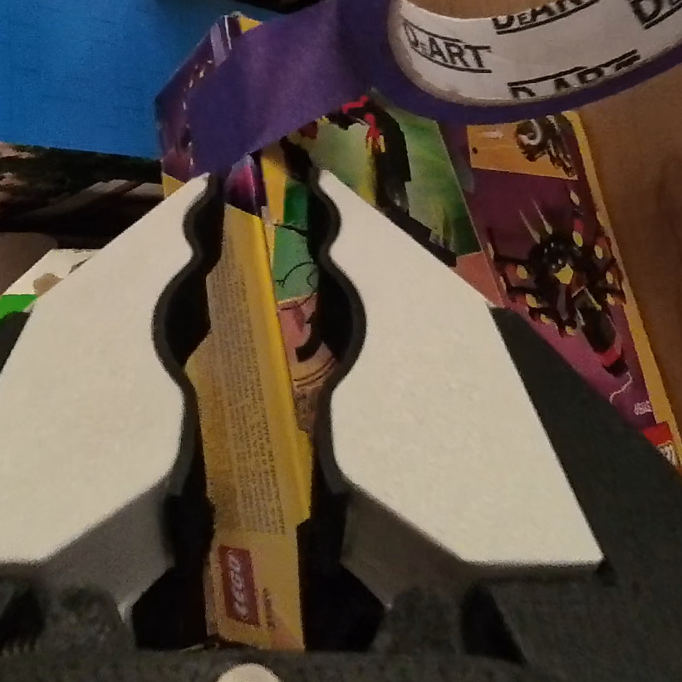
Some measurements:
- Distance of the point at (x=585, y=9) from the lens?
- 0.156 meters
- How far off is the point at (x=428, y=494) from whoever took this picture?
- 0.074 meters
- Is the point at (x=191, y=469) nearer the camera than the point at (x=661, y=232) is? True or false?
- true
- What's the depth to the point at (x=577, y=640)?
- 0.065 meters
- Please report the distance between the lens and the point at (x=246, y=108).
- 0.146 meters
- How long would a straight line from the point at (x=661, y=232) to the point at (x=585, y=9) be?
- 0.104 meters
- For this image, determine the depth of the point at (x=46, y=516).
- 0.069 meters
